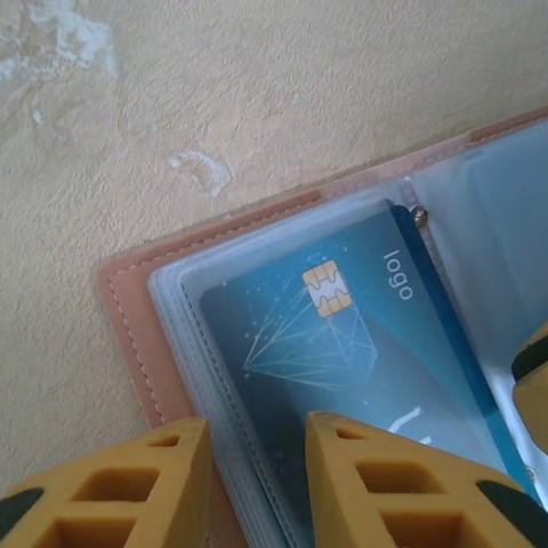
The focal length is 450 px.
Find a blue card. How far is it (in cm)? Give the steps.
Pixel: (343, 325)
Edges: (258, 441), (469, 346)
Apparent size = √((469 − 258)² + (441 − 346)²) = 231 px
Physical size ≈ 5.4 cm
Distance from the camera = focal length × physical size / apparent size = 450 × 5.4 / 231 = 10.5 cm
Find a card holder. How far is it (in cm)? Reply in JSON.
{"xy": [490, 183], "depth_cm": 11.0}
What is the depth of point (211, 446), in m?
0.095
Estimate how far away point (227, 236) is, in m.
0.110
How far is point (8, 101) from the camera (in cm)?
10.3
